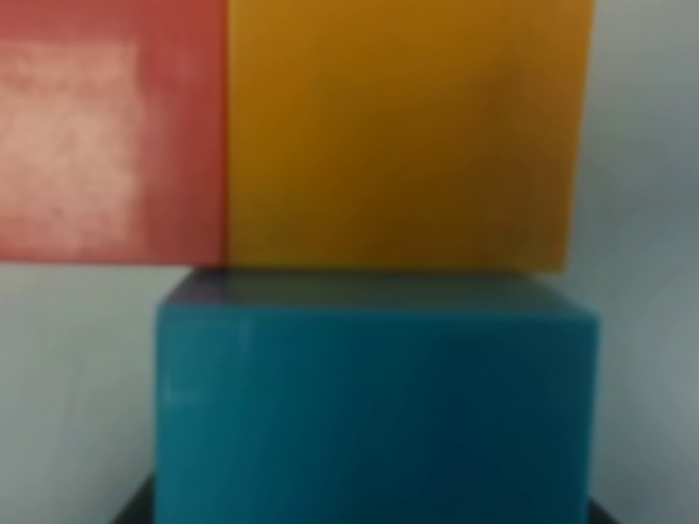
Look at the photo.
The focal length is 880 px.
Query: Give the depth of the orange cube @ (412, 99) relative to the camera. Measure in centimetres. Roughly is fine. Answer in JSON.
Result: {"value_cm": 10}
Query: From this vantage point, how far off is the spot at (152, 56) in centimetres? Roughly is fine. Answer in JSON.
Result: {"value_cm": 10}
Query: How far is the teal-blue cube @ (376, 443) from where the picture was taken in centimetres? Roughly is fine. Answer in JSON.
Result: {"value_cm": 9}
